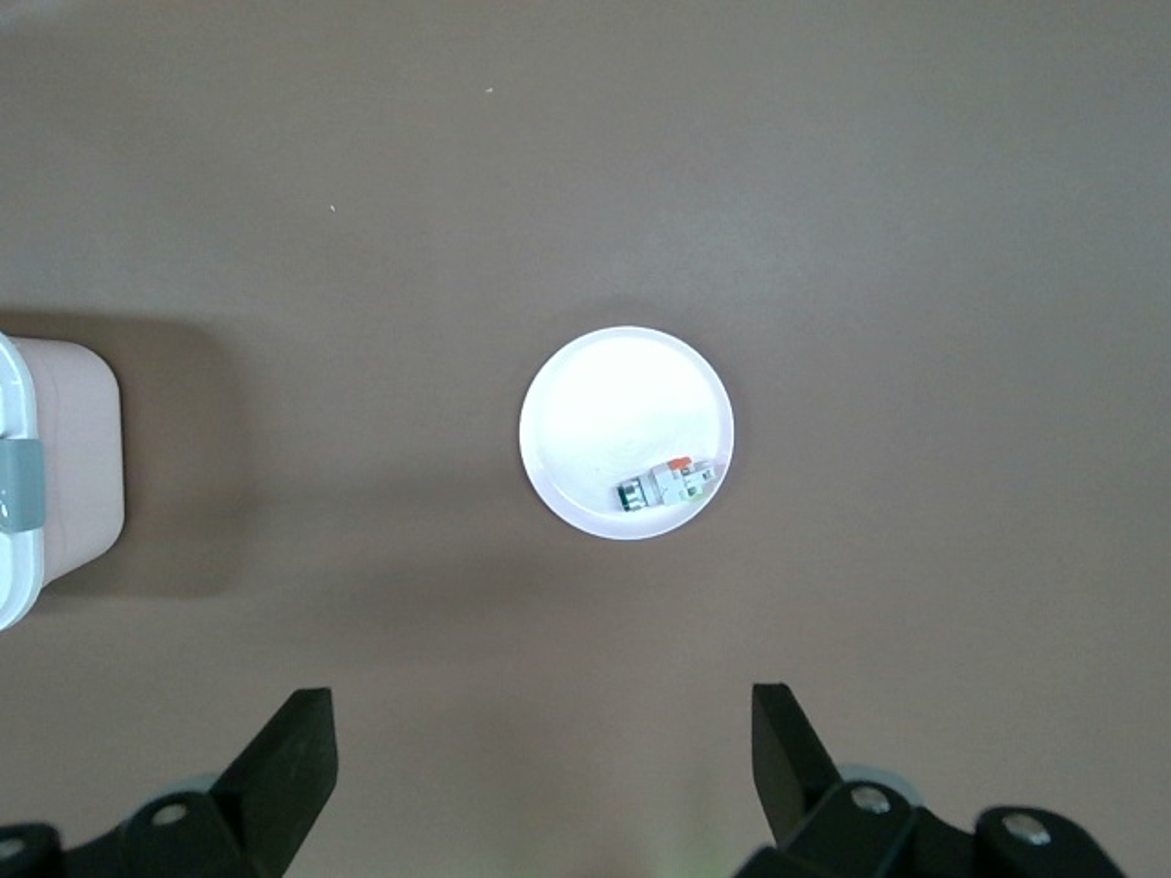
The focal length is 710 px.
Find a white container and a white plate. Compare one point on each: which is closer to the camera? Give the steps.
White container: pixel (63, 507), depth ≈ 54.0 cm
White plate: pixel (624, 401), depth ≈ 61.9 cm
Compare the depths: 54.0 < 61.9
Closer to the camera: white container
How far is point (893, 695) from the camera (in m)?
0.652
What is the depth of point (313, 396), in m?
0.631
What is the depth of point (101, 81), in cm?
60.1
